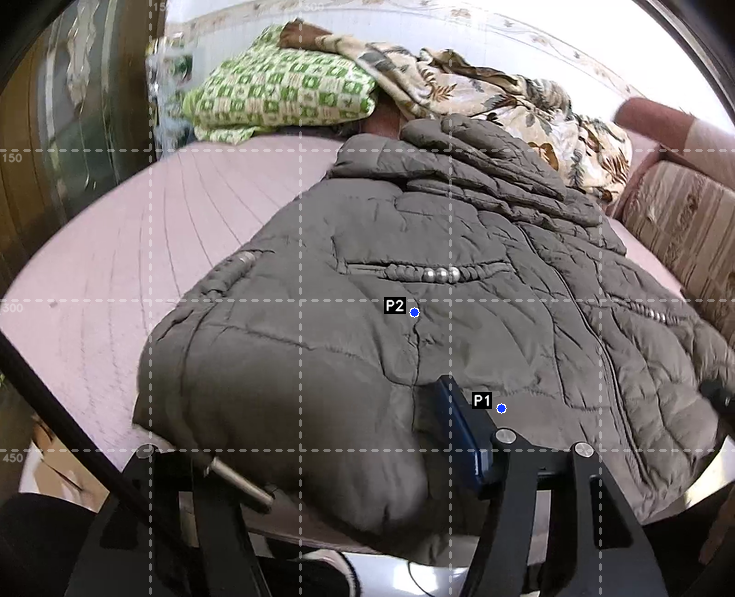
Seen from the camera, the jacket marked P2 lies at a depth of 0.156 meters.
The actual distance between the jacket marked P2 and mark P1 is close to 0.071 meters.
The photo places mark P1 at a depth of 0.111 meters.
